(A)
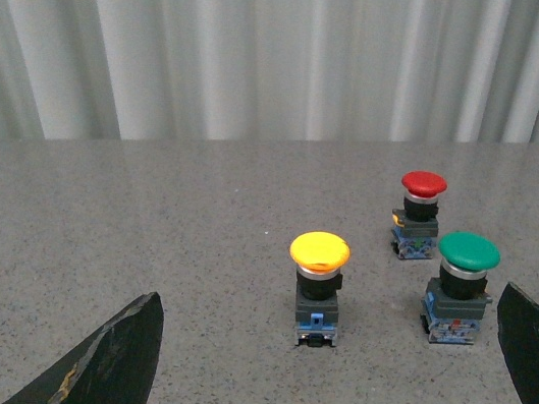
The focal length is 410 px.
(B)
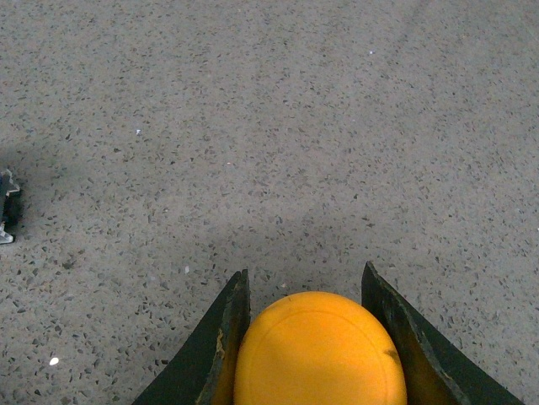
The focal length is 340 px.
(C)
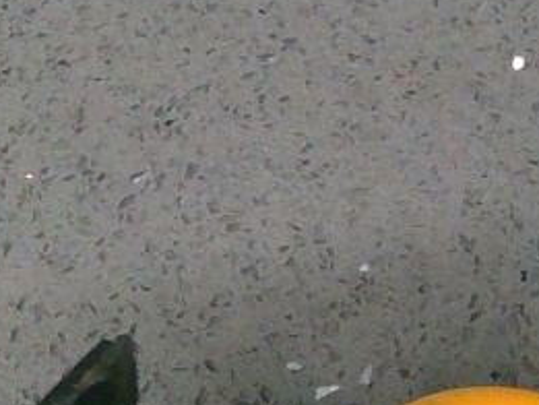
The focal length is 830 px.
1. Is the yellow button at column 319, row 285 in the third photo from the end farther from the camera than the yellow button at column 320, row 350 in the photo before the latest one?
yep
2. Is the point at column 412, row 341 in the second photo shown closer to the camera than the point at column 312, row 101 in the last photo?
yep
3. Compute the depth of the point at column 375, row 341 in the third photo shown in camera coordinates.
about 0.160 m
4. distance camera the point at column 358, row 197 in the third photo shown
about 0.176 m
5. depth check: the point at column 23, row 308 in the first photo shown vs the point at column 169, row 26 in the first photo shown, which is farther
the point at column 169, row 26 in the first photo shown
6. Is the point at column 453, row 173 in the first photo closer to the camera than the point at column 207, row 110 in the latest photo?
nope
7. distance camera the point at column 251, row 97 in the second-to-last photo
about 0.216 m
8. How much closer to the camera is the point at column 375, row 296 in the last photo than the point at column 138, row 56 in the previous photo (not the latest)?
0.056 m
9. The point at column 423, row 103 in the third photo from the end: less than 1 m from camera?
yep
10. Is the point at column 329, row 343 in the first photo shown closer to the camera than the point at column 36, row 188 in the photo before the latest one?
nope
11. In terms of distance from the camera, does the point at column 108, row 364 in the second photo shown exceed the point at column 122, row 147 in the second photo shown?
nope
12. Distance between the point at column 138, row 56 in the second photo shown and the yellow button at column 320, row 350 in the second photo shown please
about 0.219 m
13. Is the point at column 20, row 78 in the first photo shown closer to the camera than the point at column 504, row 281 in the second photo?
nope
